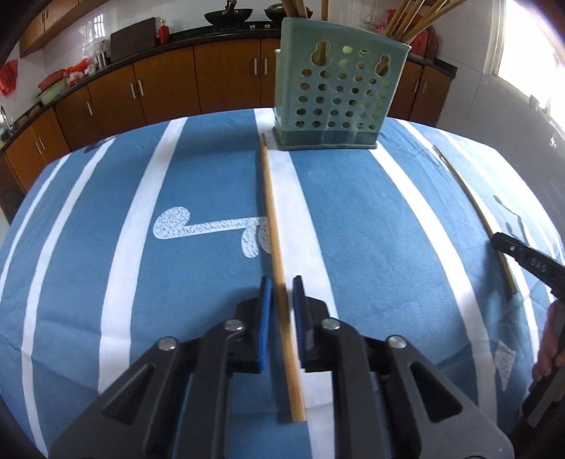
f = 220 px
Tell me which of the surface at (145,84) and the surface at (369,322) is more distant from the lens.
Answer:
That would be the surface at (145,84).
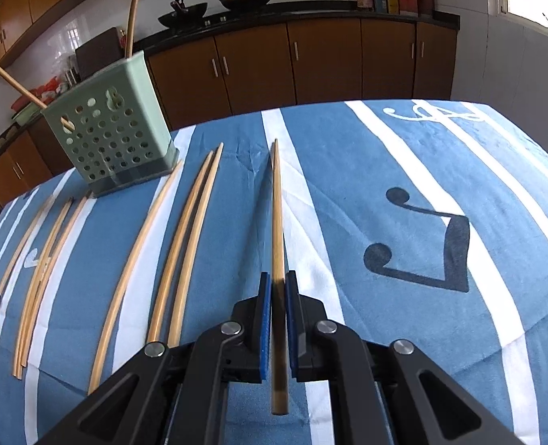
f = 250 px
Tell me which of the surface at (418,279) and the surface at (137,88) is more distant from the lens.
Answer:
That would be the surface at (137,88).
